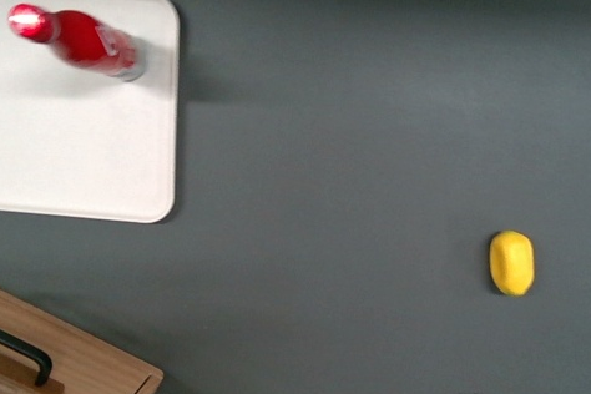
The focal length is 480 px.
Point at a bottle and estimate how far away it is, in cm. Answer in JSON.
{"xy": [86, 43], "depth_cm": 43.9}
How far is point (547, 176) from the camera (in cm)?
60.6
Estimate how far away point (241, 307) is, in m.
0.629
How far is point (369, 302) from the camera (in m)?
0.633
